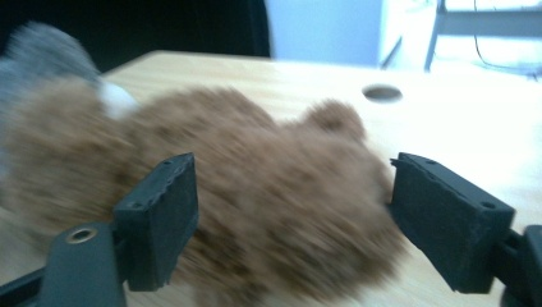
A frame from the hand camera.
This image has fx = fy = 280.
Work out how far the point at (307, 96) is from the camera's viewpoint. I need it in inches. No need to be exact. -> 16 inches
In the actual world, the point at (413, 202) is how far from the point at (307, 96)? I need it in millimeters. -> 326 millimeters
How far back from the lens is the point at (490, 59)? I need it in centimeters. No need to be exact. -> 176 centimeters
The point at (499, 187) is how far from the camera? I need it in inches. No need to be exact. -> 9 inches
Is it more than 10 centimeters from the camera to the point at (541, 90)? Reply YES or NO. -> YES
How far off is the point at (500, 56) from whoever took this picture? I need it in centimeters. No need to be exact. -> 171 centimeters
